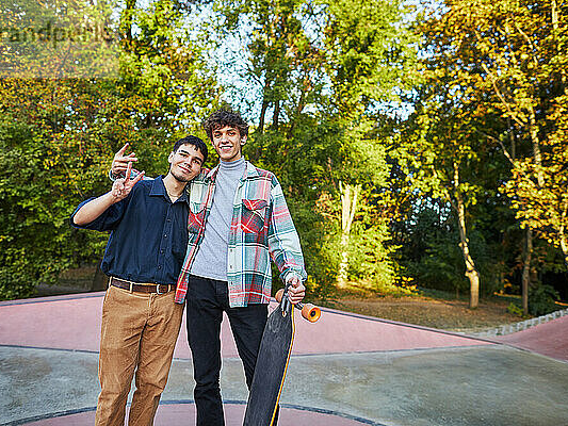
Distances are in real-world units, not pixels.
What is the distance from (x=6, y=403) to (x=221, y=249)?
227 centimetres

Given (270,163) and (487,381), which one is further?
(270,163)

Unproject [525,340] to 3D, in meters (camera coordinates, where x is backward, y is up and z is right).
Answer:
(-6.54, -2.09, 3.96)

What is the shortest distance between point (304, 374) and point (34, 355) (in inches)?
112

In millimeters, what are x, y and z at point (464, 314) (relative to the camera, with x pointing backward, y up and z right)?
(-11517, -2945, 5209)

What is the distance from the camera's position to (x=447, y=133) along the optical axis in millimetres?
12256

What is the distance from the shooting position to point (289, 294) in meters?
1.87

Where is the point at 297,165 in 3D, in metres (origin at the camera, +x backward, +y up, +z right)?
(-9.37, 1.12, 0.33)

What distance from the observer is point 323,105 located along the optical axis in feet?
32.9

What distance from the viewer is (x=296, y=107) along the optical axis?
998 centimetres

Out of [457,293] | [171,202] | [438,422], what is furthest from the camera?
[457,293]

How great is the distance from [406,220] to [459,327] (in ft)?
37.8

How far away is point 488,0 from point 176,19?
771 centimetres

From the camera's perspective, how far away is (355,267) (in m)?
10.8

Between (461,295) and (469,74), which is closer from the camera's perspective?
(469,74)

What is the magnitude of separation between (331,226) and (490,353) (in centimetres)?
556

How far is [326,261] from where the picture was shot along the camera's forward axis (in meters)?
9.59

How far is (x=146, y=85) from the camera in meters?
8.99

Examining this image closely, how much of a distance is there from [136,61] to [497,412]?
9.37 metres

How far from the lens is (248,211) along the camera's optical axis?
2.07 m

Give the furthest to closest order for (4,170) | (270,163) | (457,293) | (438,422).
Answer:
1. (457,293)
2. (270,163)
3. (4,170)
4. (438,422)

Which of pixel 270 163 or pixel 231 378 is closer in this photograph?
pixel 231 378

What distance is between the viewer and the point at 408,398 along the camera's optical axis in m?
3.61
